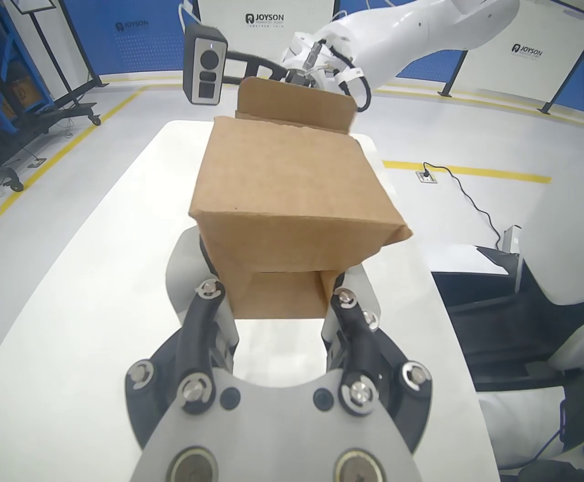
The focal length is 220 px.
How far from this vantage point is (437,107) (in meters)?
2.301

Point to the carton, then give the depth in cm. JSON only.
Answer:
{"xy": [292, 192], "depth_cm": 7.9}

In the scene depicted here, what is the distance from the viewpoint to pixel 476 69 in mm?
2377

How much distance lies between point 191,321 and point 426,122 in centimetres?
277.7

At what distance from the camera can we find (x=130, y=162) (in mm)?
1568

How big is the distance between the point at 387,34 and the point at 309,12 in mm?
2822

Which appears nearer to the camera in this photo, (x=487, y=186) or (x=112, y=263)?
(x=112, y=263)

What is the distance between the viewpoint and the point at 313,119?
0.409 ft

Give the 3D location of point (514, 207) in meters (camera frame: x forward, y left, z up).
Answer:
(1.355, -1.582, 0.251)

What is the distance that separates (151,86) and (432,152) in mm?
3235

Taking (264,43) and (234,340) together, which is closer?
(234,340)

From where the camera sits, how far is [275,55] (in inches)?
95.54

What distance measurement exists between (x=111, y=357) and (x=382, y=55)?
0.504 metres

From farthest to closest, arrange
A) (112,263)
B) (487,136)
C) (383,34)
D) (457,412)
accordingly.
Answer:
(487,136)
(112,263)
(383,34)
(457,412)

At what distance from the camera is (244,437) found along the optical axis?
51 millimetres

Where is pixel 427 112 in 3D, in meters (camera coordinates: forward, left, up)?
(2.231, -1.588, 1.426)

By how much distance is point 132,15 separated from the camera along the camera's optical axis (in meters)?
2.136

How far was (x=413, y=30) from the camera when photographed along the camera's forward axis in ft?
0.846
